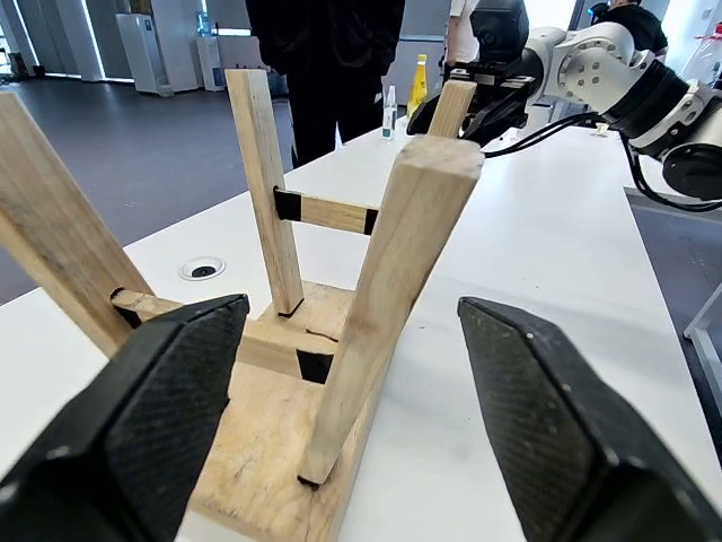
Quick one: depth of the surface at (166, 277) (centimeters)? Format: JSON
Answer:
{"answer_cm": 44.1}
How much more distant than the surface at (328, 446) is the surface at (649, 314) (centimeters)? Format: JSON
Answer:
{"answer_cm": 23.0}
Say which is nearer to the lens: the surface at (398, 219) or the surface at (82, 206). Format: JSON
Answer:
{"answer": "surface at (398, 219)"}
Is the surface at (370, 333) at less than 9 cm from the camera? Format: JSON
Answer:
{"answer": false}
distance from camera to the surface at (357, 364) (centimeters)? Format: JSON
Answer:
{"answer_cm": 12.6}
